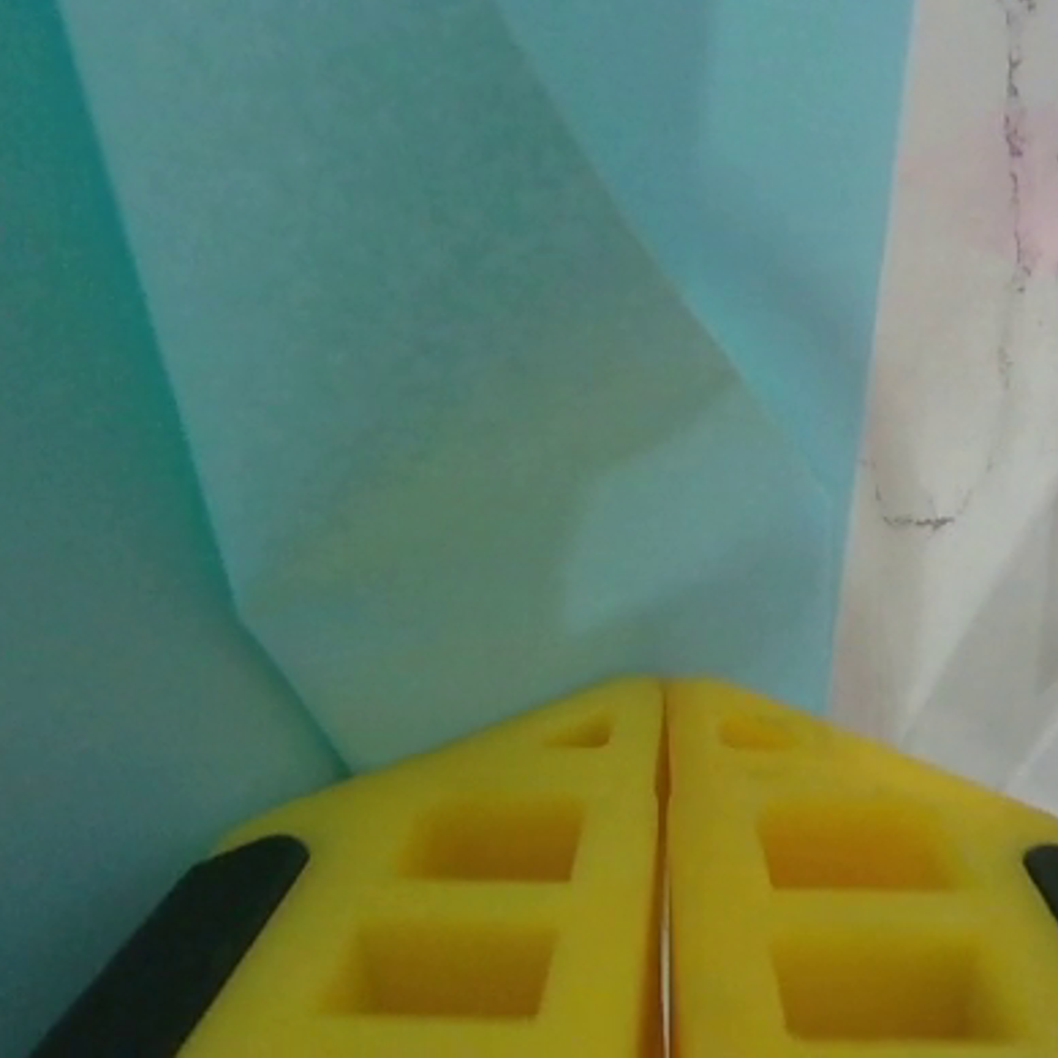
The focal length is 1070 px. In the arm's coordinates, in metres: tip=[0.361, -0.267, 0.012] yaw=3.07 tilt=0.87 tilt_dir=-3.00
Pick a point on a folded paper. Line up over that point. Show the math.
Folded paper: pixel (471, 243)
Going straight down, the gripper lands at: (642, 719)
Gap right in the picture ≈ -0.016 m
Gap up in the picture ≈ 0.046 m
Picture right, in the arm's axes = (cos(yaw), sin(yaw)) = (cos(3.07), sin(3.07)) = (-0.997, 0.072)
Picture up, in the arm's axes = (-sin(yaw), cos(yaw)) = (-0.072, -0.997)
Move = gap right × picture right + gap up × picture up = -0.016 × (-0.997, 0.072) + 0.046 × (-0.072, -0.997) = (0.013, -0.047) m
Target = tip + move = (0.361, -0.267) + (0.013, -0.047) = (0.374, -0.314) m
Distance to move = √(0.013² + (-0.047)²) = 0.049 m
Lined up already (within 0.02 m)? 0.049 ≥ 0.02, so no
